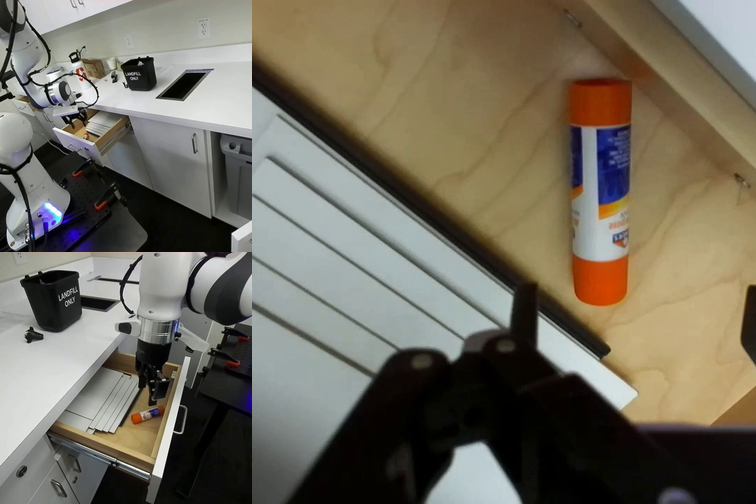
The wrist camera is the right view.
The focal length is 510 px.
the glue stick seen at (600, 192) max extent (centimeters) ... 11
